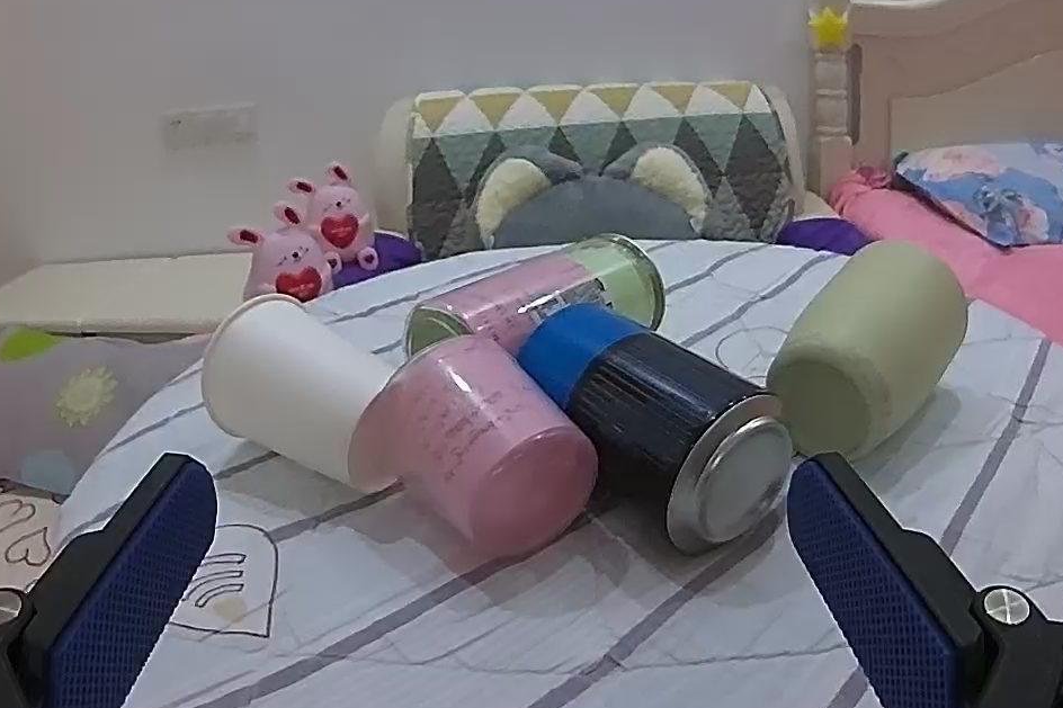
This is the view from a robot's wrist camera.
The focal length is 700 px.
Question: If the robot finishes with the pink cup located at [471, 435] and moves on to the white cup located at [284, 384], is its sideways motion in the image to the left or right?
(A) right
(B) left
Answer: B

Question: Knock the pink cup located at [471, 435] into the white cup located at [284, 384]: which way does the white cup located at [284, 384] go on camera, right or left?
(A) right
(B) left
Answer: B

